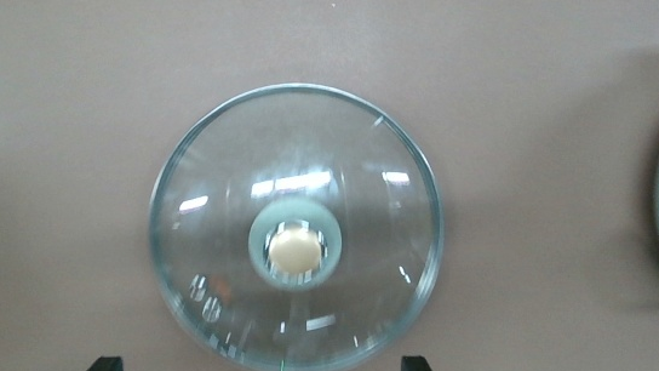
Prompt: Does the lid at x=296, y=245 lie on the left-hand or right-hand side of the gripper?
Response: Right

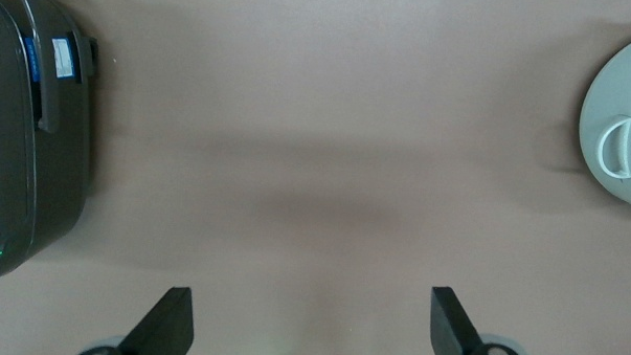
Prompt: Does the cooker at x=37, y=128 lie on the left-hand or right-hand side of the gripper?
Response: Left

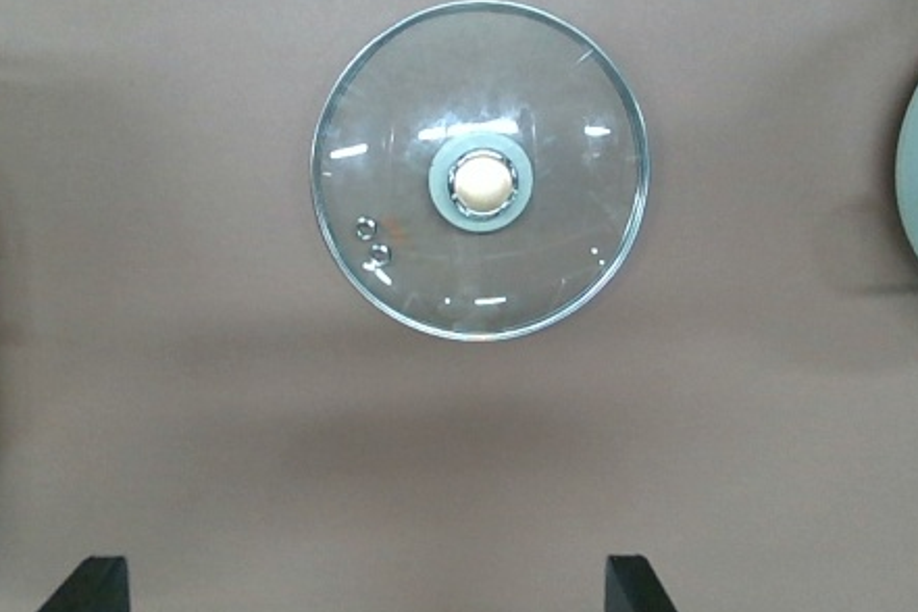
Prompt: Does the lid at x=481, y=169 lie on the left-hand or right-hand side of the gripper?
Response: Right

